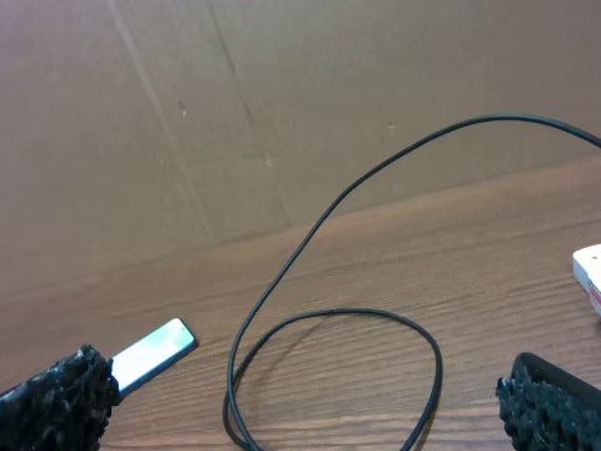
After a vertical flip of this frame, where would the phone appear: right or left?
left

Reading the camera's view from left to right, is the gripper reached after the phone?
yes

